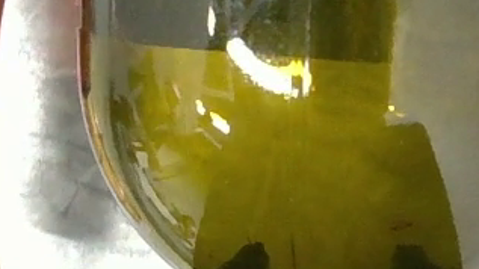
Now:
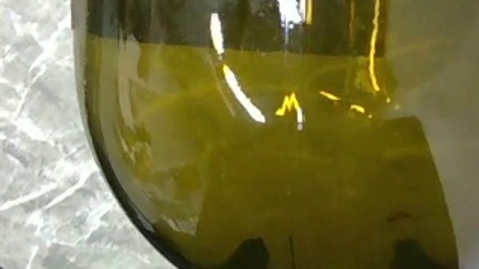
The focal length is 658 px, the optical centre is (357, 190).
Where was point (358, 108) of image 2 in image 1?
moved
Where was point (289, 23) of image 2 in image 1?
moved
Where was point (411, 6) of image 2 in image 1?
moved
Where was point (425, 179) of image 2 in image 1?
moved
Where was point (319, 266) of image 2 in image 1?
moved
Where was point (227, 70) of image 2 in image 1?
moved
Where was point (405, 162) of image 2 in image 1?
moved
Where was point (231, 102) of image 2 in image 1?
moved
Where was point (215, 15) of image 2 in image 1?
moved
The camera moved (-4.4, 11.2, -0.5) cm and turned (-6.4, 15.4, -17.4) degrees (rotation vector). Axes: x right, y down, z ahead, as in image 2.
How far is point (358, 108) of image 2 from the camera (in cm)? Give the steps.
Match in image 1: it moved, so can't triangulate
Depth by eye ≈ 7.1 cm
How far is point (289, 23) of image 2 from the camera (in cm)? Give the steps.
Match in image 1: it moved, so can't triangulate
Depth by eye ≈ 6.8 cm
